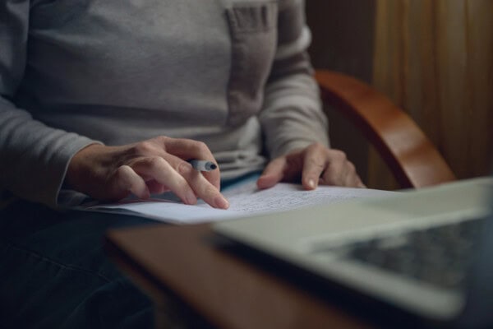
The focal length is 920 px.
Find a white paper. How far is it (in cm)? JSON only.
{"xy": [239, 203], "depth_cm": 97.7}
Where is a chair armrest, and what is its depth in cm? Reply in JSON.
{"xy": [387, 131], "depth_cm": 126.8}
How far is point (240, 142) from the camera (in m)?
1.237
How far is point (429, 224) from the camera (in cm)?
64.5
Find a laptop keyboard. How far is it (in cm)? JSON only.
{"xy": [421, 252], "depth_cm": 60.3}
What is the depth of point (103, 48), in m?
1.085
